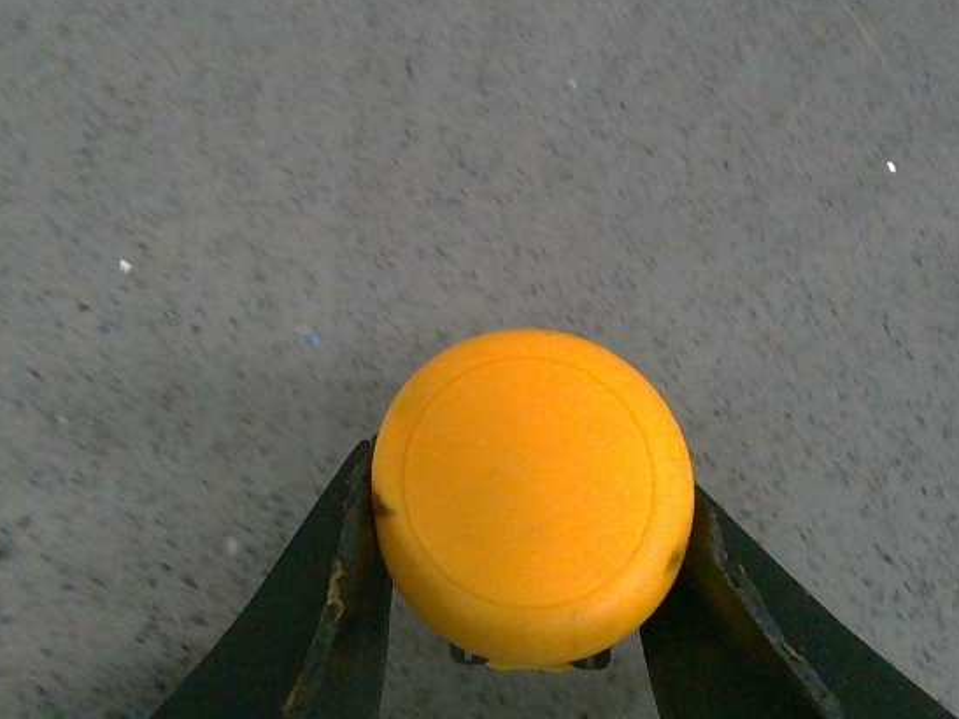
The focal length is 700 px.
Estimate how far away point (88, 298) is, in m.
0.195
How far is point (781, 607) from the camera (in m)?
0.068
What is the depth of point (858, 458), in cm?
21.6
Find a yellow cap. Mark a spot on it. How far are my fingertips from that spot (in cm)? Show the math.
Where the fingertips would meet: pixel (494, 456), depth ≈ 10.2 cm
Yellow cap: pixel (532, 481), depth ≈ 7.8 cm
Ahead = object depth - fingertip depth = 7.8 - 10.2 = -2.4 cm
Right of the fingertips ≈ 0.2 cm
Down from the fingertips ≈ -0.2 cm
Total distance = sqrt(ahead^2 + right^2 + down^2) = sqrt((-2.4)^2 + 0.2^2 + (-0.2)^2) = 2.4 cm
